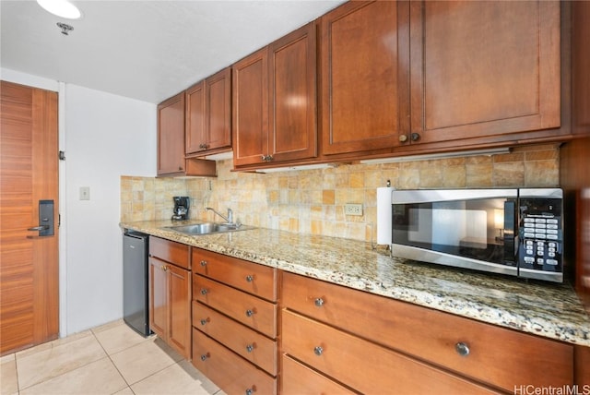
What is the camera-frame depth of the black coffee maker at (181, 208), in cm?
289.2
